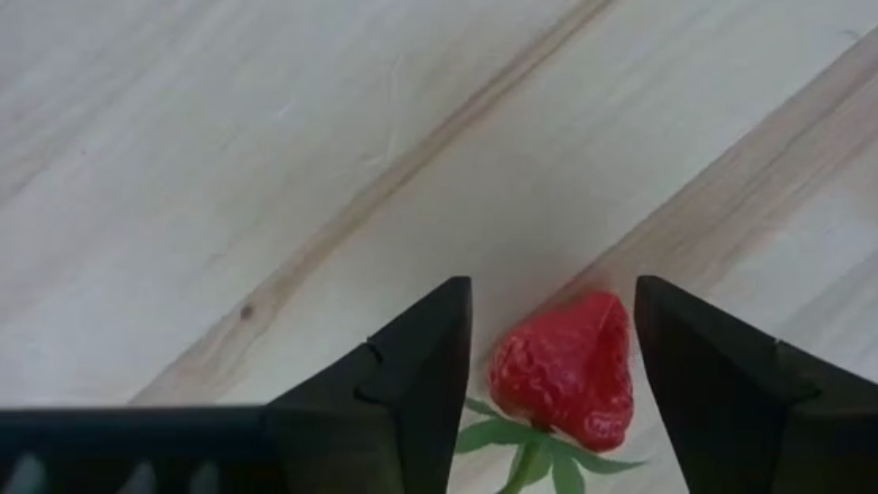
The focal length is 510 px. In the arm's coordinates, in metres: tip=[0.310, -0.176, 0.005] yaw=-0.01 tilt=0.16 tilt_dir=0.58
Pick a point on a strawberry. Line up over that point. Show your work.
Strawberry: pixel (565, 371)
Spot straight below the gripper: (548, 285)
Error right in the picture ≈ 0.000 m
Error up in the picture ≈ -0.011 m
Picture right, in the arm's axes = (cos(yaw), sin(yaw)) = (cos(-0.01), sin(-0.01)) = (1.000, -0.010)
Picture up, in the arm's axes = (-sin(yaw), cos(yaw)) = (0.010, 1.000)
Move = error right * picture right + error up * picture up = 0.000 * (1.000, -0.010) + (-0.011) * (0.010, 1.000) = (0.000, -0.011) m
New position = tip + move = (0.310, -0.176) + (0.000, -0.011) = (0.310, -0.187) m
Distance to move = sqrt(0.000^2 + (-0.011)^2) = 0.011 m
Lined up to begin with (within 0.02 m)? 0.011 < 0.02, so yes
